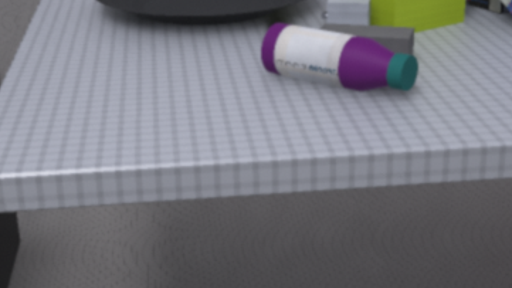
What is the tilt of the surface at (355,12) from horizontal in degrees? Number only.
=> 90
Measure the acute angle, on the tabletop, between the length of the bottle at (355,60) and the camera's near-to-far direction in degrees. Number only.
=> 52
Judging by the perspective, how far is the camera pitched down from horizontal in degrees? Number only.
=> 22
